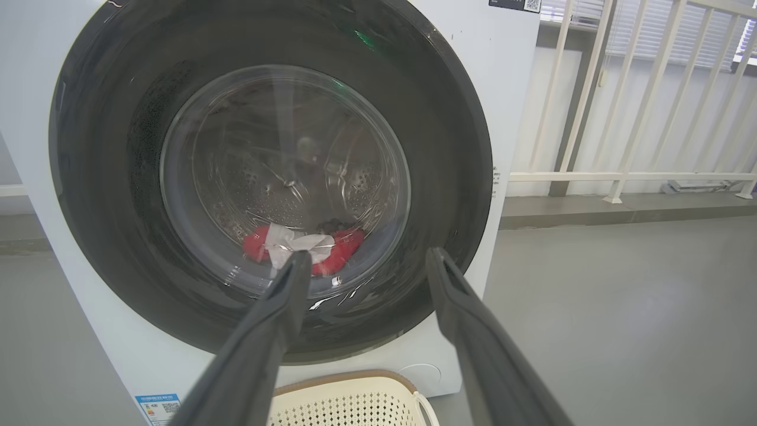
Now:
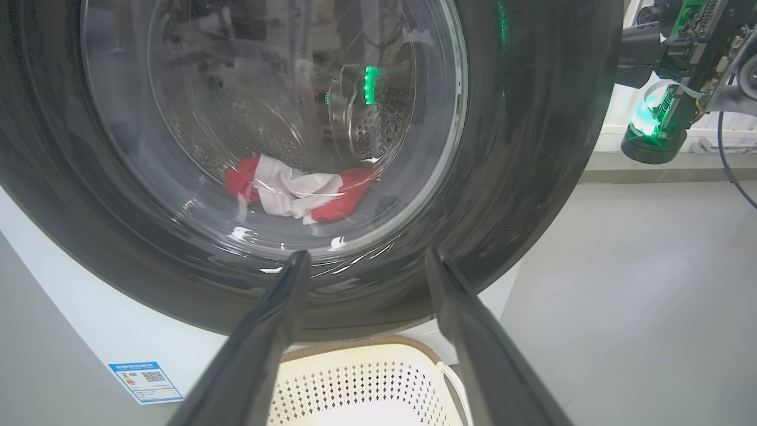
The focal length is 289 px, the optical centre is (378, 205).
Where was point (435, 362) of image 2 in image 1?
[412, 391]
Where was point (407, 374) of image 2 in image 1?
[390, 404]
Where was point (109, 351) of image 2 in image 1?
[138, 383]
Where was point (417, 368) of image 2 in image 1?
[398, 398]
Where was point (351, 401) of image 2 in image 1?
out of view
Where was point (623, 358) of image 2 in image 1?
[586, 389]
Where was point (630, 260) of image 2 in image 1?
[598, 298]
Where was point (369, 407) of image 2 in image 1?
out of view
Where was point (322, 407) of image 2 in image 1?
out of view
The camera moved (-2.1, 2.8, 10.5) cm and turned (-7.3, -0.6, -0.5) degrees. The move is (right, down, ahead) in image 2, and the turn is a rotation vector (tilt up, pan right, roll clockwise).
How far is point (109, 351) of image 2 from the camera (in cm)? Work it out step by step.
In image 1: (138, 383)
Lens distortion: too large to triangulate
Depth by eye ≈ 35.0 cm
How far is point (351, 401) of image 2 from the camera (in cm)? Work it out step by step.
In image 1: out of view, so can't triangulate
Depth by eye ≈ 44.5 cm
